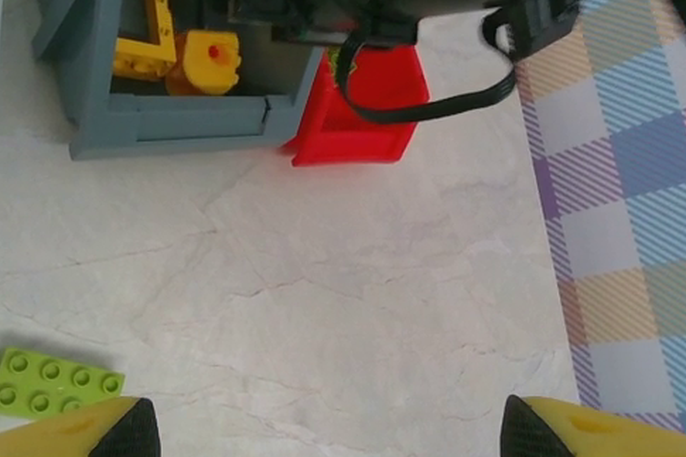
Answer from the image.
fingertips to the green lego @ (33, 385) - 9.6 inches.
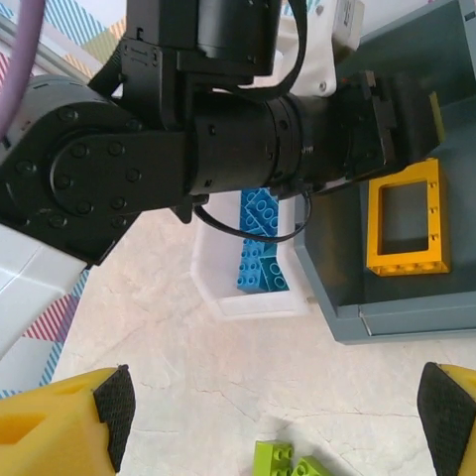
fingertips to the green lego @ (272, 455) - 11.4 inches.
